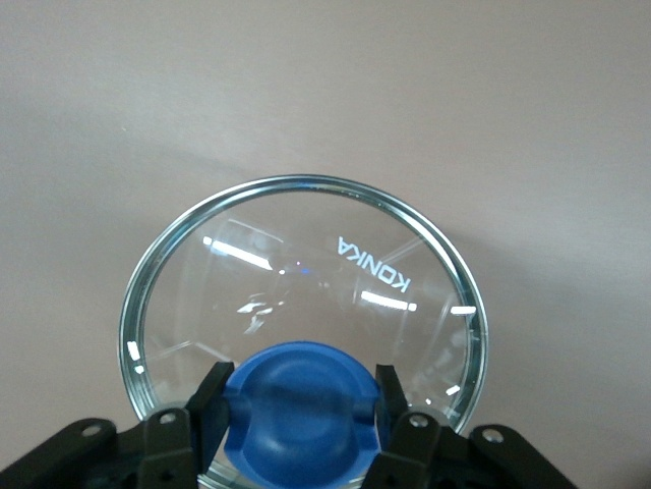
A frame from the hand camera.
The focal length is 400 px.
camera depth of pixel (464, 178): 13.2in.
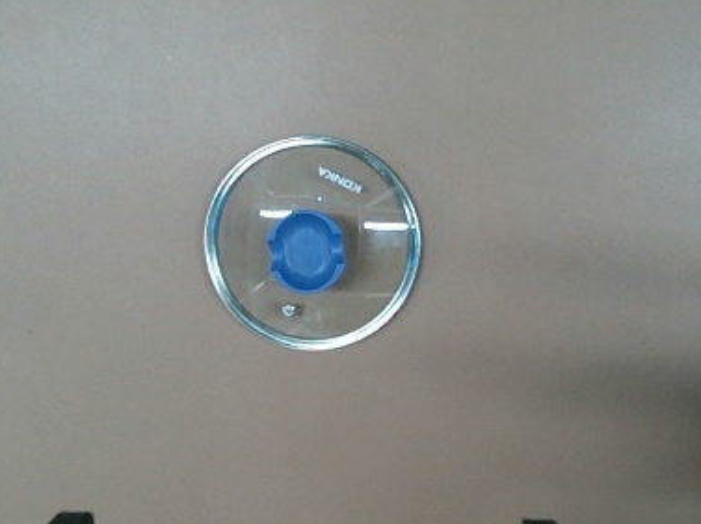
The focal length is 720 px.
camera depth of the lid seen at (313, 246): 20.6in.
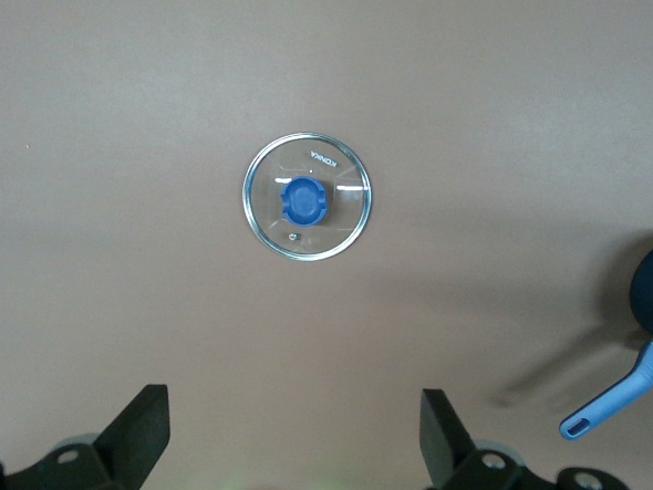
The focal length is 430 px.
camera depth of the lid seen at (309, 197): 20.7in.
